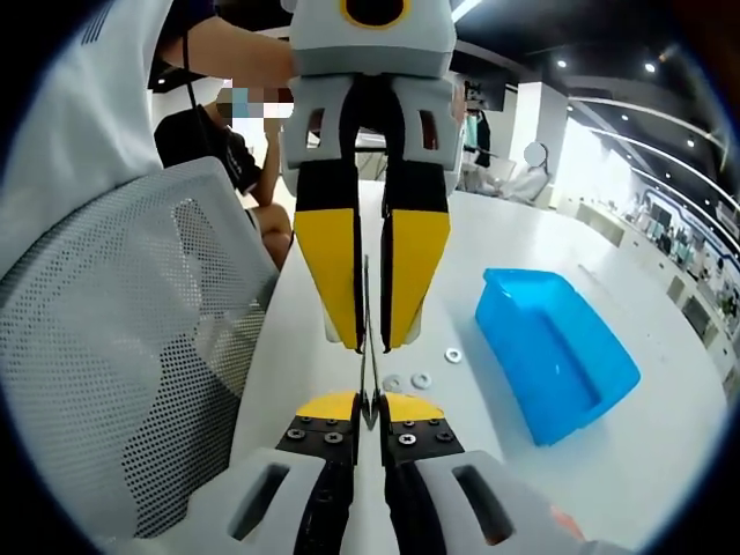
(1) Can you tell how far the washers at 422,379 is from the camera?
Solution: I'd estimate 17.4 centimetres.
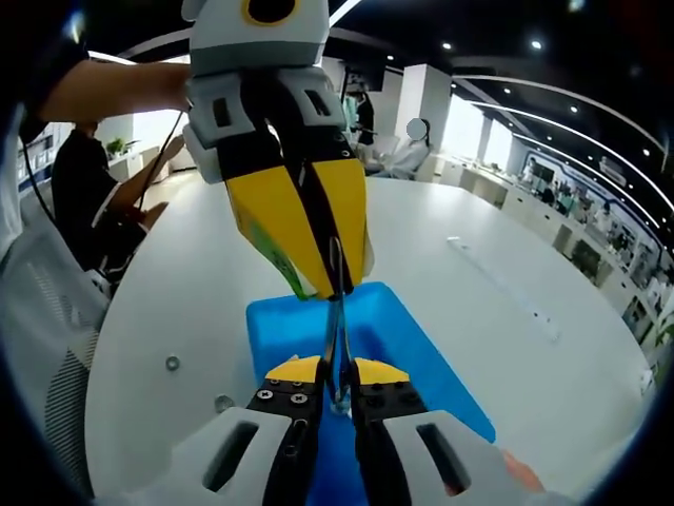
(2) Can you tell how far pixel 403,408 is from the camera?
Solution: I'd estimate 6.1 centimetres.
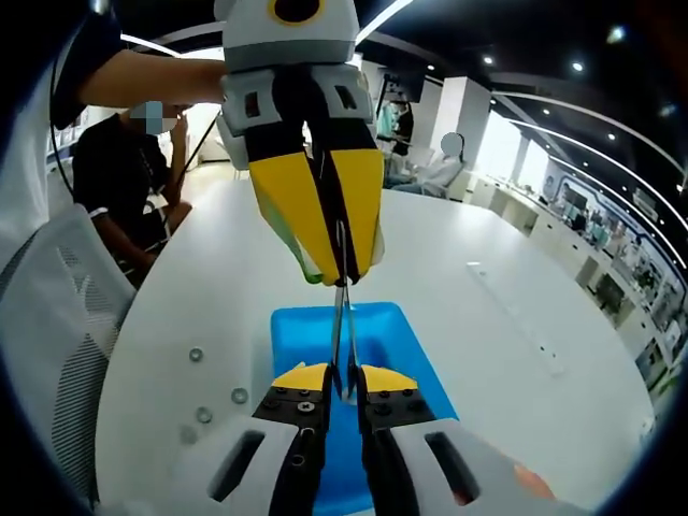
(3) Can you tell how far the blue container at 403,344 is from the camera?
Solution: I'd estimate 19.7 centimetres.
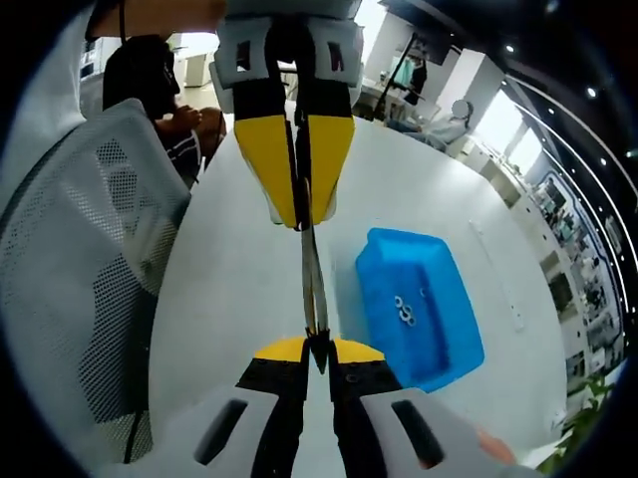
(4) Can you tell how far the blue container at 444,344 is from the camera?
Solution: I'd estimate 20.5 centimetres.
